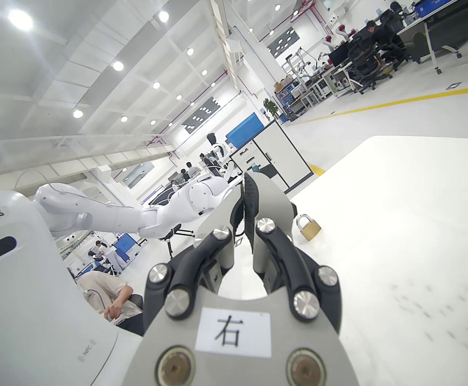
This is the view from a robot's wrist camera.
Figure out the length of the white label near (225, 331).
It comes to about 0.8 in.

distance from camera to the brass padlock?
The camera is 16.0 in from the brass padlock.

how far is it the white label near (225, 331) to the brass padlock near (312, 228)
roughly 16.0 in

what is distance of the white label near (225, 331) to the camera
Looks like 2.0 in.

